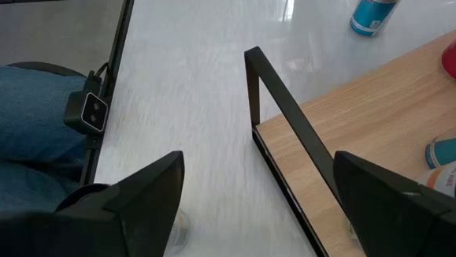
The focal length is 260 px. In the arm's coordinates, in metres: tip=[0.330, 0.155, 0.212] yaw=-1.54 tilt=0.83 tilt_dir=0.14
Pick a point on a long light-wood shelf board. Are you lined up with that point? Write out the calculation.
Long light-wood shelf board: pixel (376, 119)
Going straight down, the gripper lands at: (268, 219)
Offset right in the picture ≈ 0.127 m
Offset up in the picture ≈ 0.099 m
Picture right, in the arm's axes = (cos(yaw), sin(yaw)) = (cos(-1.54), sin(-1.54)) = (0.031, -1.000)
Picture up, in the arm's axes = (-sin(yaw), cos(yaw)) = (1.000, 0.031)
Move = offset right × picture right + offset up × picture up = 0.127 × (0.031, -1.000) + 0.099 × (1.000, 0.031) = (0.103, -0.124) m
New position = tip + move = (0.330, 0.155) + (0.103, -0.124) = (0.433, 0.031) m
Length of the move = √(0.103² + (-0.124)²) = 0.161 m
Lined up (within 0.02 m)? 0.161 ≥ 0.02, so no
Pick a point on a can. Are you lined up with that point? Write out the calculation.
Can: pixel (375, 3)
Going straight down, the gripper lands at: (268, 219)
Offset right in the picture ≈ 0.159 m
Offset up in the picture ≈ 0.265 m
Picture right, in the arm's axes = (cos(yaw), sin(yaw)) = (cos(-1.54), sin(-1.54)) = (0.031, -1.000)
Picture up, in the arm's axes = (-sin(yaw), cos(yaw)) = (1.000, 0.031)
Move = offset right × picture right + offset up × picture up = 0.159 × (0.031, -1.000) + 0.265 × (1.000, 0.031) = (0.270, -0.151) m
New position = tip + move = (0.330, 0.155) + (0.270, -0.151) = (0.600, 0.004) m
Length of the move = √(0.270² + (-0.151)²) = 0.309 m
Lined up (within 0.02 m)? 0.309 ≥ 0.02, so no
